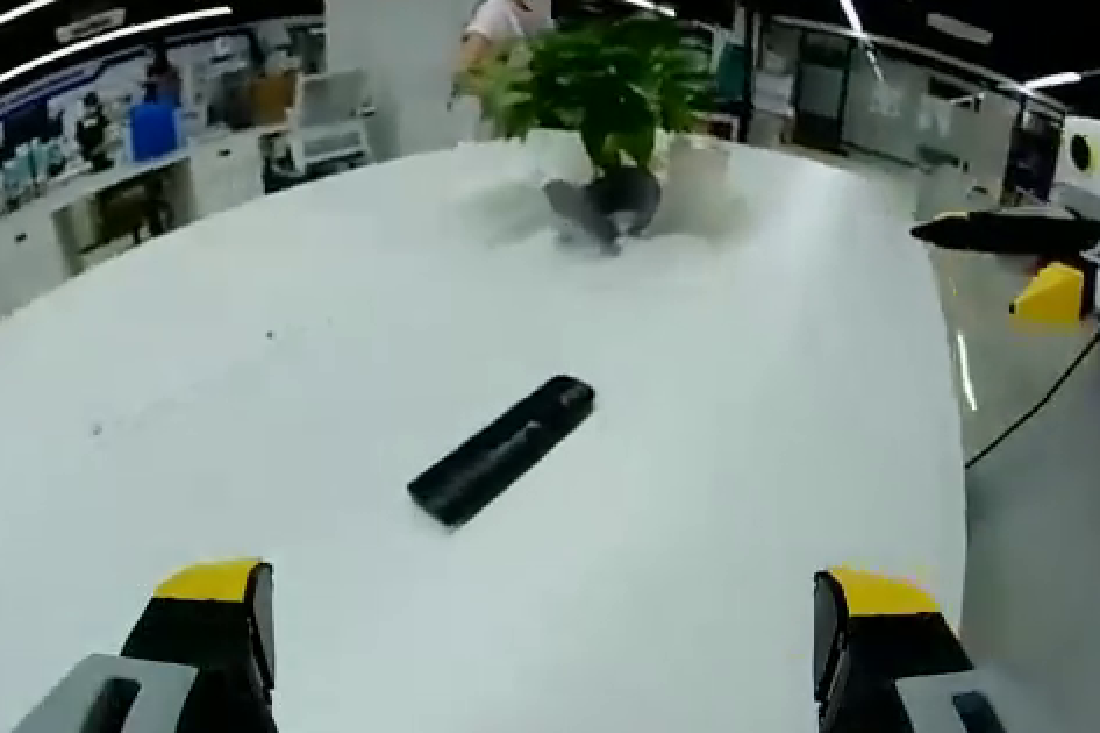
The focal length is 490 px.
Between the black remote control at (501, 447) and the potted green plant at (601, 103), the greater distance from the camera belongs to the potted green plant.
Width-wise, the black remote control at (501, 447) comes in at 4 centimetres.
